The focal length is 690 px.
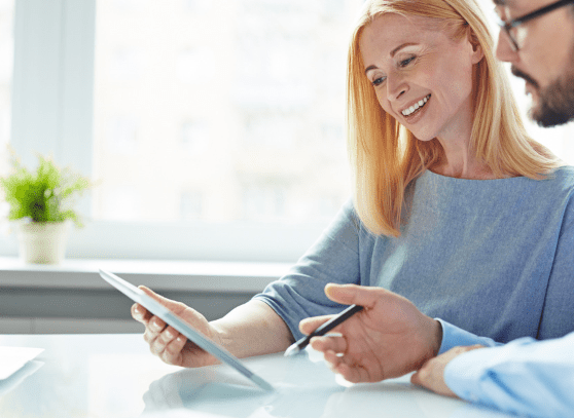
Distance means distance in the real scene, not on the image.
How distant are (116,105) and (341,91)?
0.73 metres

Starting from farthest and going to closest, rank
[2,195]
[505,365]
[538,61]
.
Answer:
[2,195], [538,61], [505,365]

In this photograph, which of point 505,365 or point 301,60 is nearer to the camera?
point 505,365

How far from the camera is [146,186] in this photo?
2235 mm

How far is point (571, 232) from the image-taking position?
128 cm

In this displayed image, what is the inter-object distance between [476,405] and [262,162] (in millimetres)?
1472

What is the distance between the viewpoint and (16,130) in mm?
2214

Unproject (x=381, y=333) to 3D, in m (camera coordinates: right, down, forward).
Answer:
(0.14, 0.18, 1.00)

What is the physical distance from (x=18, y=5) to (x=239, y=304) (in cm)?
122

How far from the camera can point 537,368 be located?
2.43ft

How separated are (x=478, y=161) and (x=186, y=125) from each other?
1063 mm

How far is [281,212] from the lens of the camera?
2237 mm

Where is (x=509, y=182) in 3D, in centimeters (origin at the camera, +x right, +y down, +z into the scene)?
(45, -5, 139)

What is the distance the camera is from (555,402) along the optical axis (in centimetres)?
73

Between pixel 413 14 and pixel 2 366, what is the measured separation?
3.22ft

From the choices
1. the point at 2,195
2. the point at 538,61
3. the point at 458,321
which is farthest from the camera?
the point at 2,195

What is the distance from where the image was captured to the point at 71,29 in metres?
2.20

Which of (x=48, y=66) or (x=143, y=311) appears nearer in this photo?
(x=143, y=311)

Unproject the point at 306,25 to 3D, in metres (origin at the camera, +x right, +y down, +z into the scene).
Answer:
(0.06, -0.60, 2.23)

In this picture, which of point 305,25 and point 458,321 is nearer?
point 458,321

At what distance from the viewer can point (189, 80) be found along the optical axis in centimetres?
222

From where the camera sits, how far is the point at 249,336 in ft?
3.98

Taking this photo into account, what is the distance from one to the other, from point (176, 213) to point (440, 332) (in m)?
1.36
